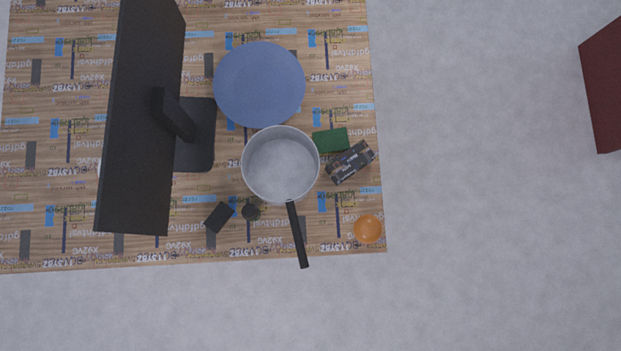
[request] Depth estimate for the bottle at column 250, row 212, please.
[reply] Around 1.012 m.
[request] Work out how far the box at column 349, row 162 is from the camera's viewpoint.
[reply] Around 1.066 m.
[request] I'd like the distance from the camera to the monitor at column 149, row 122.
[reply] Around 0.861 m.
